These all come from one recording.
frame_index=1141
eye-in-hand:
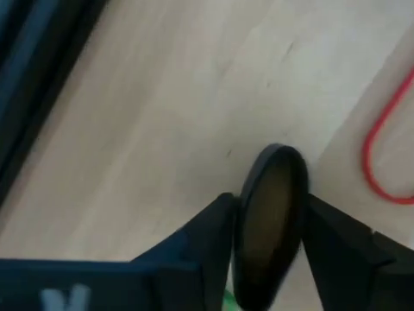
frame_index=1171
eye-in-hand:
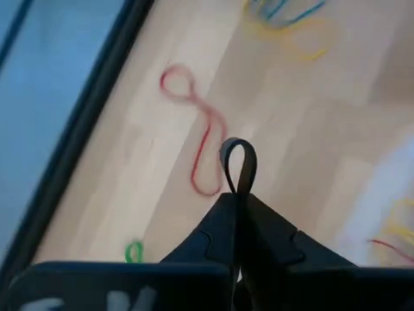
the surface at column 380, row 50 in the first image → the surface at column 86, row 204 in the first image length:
12 cm
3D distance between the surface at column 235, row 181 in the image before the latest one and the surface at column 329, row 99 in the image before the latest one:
4 cm
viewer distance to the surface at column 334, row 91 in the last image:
25 cm
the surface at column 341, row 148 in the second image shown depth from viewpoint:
25 cm
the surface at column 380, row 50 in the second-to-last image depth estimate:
9 cm
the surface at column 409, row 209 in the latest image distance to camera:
23 cm
